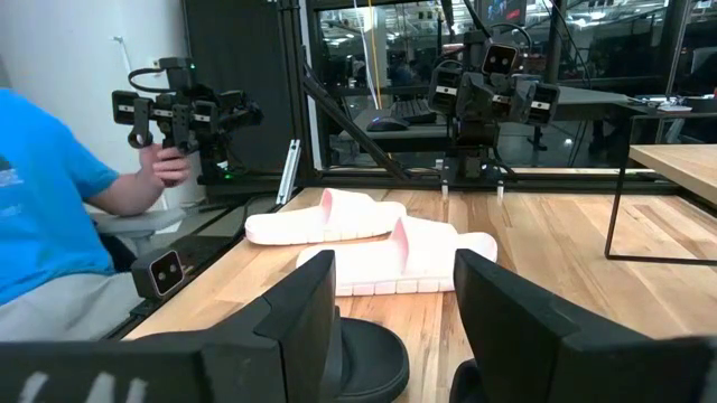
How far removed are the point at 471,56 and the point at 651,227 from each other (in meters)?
0.38

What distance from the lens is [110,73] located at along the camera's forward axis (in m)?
2.02

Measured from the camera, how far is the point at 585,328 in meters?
0.06

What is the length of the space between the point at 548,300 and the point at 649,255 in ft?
1.68

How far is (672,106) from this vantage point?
2162 millimetres

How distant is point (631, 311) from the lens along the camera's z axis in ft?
1.20

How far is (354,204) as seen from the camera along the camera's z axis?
21.70 inches

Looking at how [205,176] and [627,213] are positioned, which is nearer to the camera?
[627,213]

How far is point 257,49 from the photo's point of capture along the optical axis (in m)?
2.39

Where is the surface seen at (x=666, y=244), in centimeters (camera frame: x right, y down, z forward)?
(40.5, 5.7, 48.5)

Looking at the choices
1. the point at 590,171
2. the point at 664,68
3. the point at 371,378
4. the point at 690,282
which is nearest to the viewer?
the point at 371,378

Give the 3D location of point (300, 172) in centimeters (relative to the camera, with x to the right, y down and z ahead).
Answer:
(-14.4, -6.5, 80.8)

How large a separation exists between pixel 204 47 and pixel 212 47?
0.06 m

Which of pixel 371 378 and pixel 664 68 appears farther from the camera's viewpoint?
pixel 664 68

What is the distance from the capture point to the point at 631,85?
9.570 ft

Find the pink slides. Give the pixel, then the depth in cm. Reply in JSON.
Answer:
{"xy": [368, 262], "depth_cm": 44.0}

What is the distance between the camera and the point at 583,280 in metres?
0.42

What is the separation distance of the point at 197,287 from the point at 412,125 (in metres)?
0.84
